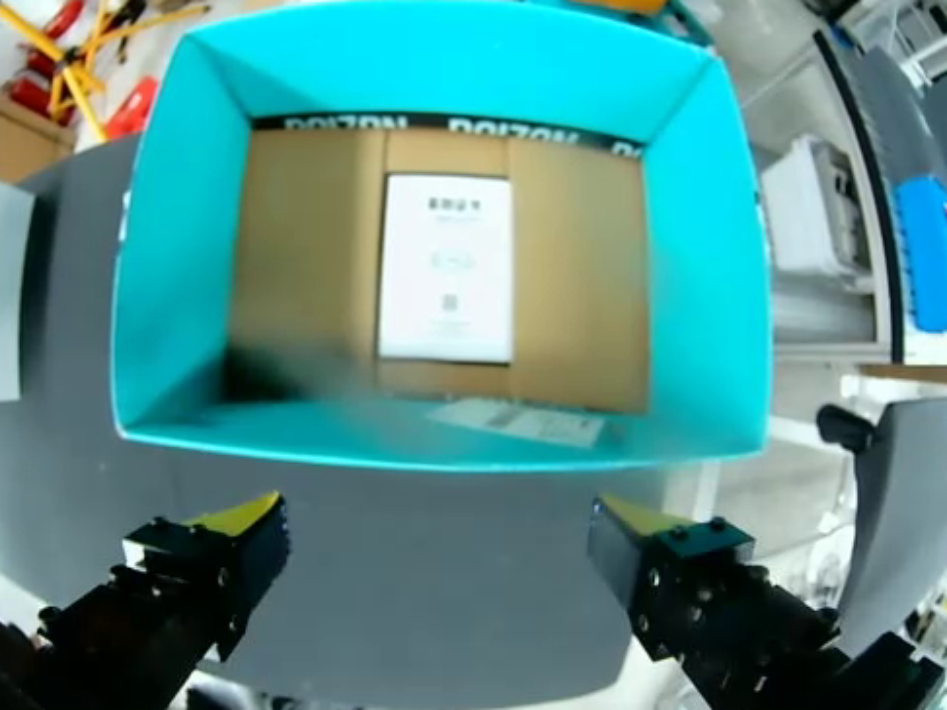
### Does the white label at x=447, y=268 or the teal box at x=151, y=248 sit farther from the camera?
the white label

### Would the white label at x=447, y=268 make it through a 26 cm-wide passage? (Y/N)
Y

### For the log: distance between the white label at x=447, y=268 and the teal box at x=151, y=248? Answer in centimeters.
about 23.6 cm

